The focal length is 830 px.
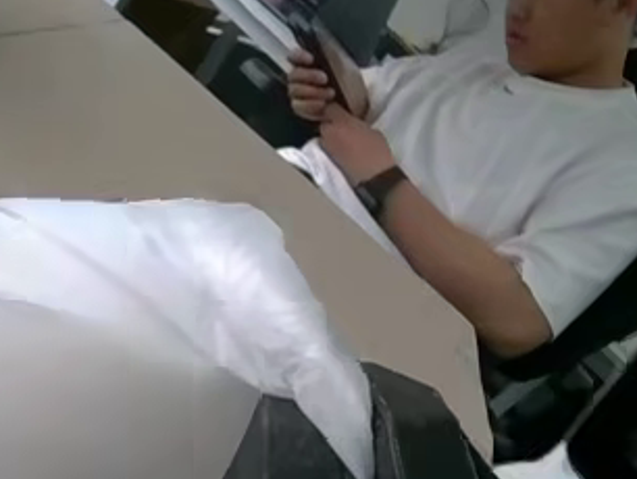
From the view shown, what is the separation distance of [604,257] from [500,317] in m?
0.15

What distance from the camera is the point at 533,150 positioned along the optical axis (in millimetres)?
1073

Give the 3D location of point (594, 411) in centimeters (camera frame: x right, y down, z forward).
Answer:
(4.8, 3.0, 14.3)

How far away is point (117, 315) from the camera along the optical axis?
9.7cm

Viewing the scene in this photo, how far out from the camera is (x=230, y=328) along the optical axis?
0.293 ft

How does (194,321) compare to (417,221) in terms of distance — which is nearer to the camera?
(194,321)

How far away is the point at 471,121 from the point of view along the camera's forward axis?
44.50 inches

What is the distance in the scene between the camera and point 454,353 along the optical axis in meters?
0.61

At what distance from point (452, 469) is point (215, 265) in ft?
0.13

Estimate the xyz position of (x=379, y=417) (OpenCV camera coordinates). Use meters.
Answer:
(0.006, 0.017, 0.076)

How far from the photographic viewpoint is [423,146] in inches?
44.98

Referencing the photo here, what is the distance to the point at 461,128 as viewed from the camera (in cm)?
113.2

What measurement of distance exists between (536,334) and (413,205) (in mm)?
206

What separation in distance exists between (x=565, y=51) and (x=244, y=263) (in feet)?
3.50

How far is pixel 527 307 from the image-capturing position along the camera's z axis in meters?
0.95

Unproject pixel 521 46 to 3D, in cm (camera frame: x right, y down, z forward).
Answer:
(25.9, -24.4, 111.1)

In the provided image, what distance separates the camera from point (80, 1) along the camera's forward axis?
0.60 meters

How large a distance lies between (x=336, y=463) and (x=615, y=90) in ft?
3.67

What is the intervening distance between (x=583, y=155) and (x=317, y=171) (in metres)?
0.33

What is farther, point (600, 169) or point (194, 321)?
point (600, 169)
